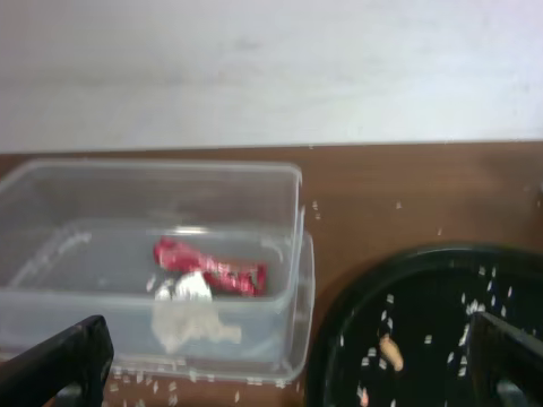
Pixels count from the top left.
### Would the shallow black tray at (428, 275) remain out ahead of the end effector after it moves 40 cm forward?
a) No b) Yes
a

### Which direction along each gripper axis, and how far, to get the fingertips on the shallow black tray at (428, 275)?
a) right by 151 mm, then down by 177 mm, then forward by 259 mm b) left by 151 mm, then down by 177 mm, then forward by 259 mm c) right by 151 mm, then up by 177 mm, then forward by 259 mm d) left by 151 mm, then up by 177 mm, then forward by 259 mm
a

